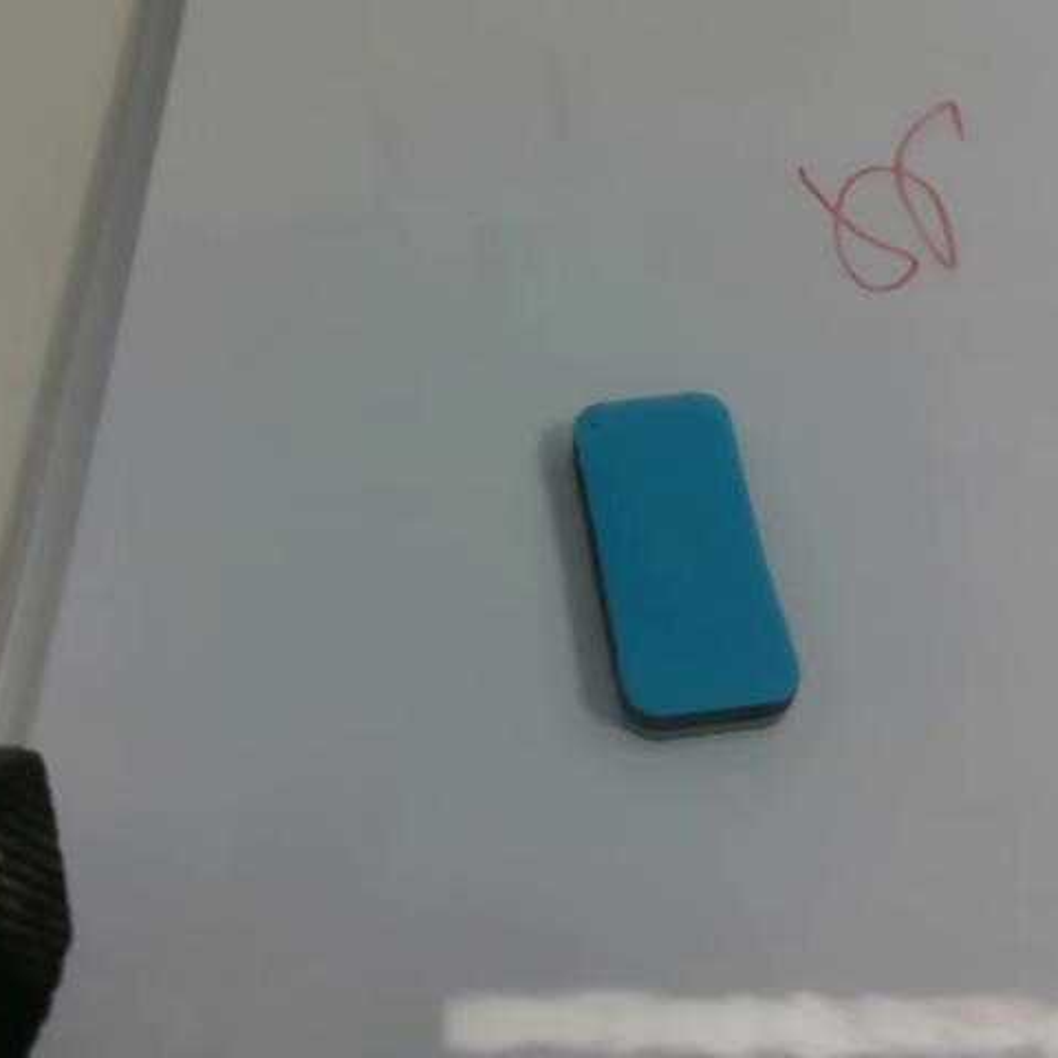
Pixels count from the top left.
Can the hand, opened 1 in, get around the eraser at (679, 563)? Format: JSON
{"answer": false}
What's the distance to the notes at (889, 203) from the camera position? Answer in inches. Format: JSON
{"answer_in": 18.1}
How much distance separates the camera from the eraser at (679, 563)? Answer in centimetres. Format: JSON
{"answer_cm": 38.2}
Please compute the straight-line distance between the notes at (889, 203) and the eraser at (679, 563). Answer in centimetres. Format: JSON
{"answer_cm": 16.6}
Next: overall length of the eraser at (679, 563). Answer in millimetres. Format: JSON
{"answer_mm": 105}
